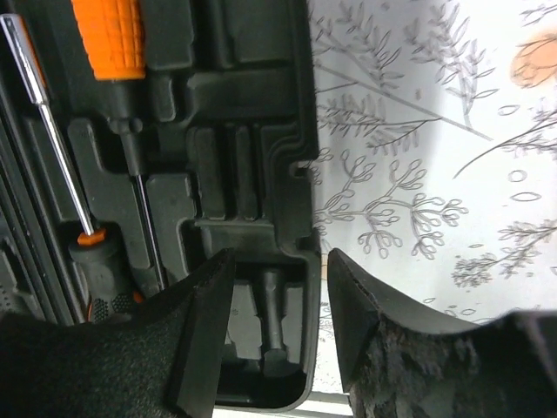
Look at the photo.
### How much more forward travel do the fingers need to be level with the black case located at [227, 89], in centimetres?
5.4 cm

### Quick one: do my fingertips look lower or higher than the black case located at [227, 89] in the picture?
lower

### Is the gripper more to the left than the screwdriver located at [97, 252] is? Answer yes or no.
no

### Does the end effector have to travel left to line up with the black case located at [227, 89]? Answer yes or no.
yes

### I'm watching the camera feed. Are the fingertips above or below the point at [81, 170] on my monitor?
below

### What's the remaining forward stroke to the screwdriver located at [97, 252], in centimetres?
1.6 cm

